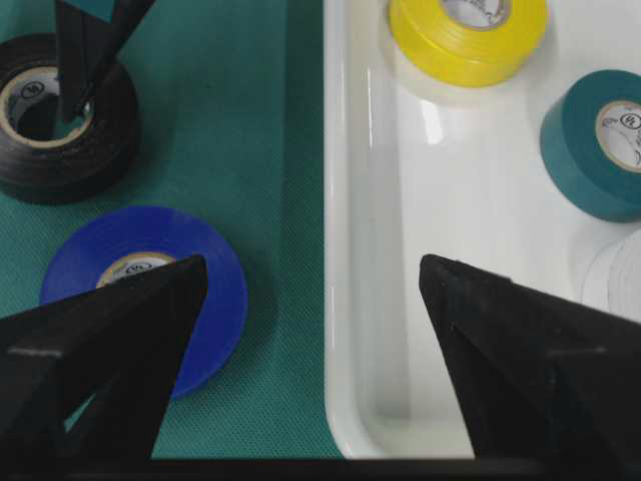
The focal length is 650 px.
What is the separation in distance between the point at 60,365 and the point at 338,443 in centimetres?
14.2

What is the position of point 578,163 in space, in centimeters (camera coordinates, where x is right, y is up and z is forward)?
(11.6, 3.8, 28.8)

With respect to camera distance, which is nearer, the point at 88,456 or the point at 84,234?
the point at 88,456

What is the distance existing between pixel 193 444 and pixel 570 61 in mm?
259

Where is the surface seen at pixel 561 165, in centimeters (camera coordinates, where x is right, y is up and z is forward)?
(11.1, 3.8, 29.6)

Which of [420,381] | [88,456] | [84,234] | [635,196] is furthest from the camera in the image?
[635,196]

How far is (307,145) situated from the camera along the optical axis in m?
0.29

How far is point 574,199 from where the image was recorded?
0.30 meters

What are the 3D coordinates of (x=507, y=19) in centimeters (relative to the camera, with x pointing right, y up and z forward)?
(9.0, 10.9, 30.8)

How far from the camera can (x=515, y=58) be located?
11.89 inches

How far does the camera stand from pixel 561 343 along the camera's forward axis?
0.09 meters

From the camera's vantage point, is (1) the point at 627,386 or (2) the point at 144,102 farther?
(2) the point at 144,102

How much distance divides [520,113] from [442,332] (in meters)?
0.21

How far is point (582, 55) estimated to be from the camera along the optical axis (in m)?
0.34

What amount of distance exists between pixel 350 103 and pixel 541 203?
108 millimetres

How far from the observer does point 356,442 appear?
0.21 m

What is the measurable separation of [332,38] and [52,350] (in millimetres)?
202

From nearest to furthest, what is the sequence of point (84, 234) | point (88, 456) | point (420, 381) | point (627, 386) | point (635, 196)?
point (627, 386), point (88, 456), point (84, 234), point (420, 381), point (635, 196)

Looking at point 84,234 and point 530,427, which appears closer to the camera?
point 530,427

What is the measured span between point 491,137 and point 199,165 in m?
0.14

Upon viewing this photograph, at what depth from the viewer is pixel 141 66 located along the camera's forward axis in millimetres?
293

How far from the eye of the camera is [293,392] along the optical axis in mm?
257

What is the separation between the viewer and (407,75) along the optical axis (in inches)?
12.29
